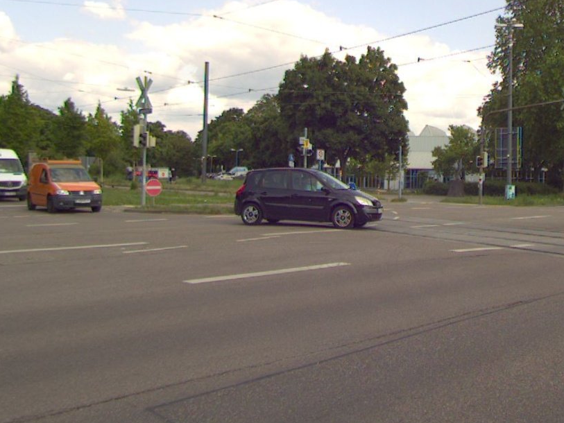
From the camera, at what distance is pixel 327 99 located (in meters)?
57.0

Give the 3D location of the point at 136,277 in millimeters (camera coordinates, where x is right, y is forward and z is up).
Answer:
(-1857, 9212, -800)

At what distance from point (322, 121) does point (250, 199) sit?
42616mm

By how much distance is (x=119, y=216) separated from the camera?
21.0 metres

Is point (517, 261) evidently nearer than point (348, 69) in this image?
Yes

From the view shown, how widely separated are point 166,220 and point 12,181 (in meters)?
18.7

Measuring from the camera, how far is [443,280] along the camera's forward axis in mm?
8852

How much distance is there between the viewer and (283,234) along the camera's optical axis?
14.8 meters

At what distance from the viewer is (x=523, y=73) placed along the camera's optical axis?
4463 centimetres

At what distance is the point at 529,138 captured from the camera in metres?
59.0

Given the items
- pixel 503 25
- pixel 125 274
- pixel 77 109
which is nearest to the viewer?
pixel 125 274

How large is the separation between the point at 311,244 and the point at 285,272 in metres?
3.20

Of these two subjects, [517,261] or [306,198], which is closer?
[517,261]

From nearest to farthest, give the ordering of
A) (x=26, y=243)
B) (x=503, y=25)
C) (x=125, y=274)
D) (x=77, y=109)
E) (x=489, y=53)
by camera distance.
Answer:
(x=125, y=274) → (x=26, y=243) → (x=503, y=25) → (x=489, y=53) → (x=77, y=109)

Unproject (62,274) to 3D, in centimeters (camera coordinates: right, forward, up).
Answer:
(-281, 932, -77)

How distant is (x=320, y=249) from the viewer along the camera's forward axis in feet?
39.0

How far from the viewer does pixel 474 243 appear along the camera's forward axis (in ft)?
44.0

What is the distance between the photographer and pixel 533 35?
47.7 metres

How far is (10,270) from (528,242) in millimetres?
9784

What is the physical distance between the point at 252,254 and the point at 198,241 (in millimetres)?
2449

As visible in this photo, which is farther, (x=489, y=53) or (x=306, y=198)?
(x=489, y=53)

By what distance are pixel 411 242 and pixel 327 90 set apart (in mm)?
45827

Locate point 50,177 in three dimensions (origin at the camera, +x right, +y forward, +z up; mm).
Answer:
(-8211, 25653, 1210)
